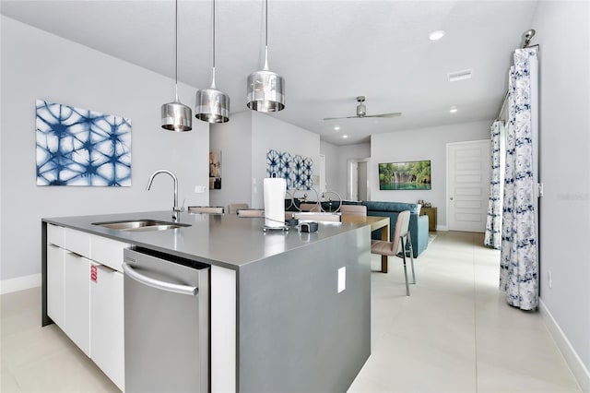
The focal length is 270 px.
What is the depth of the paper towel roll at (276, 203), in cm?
140.3
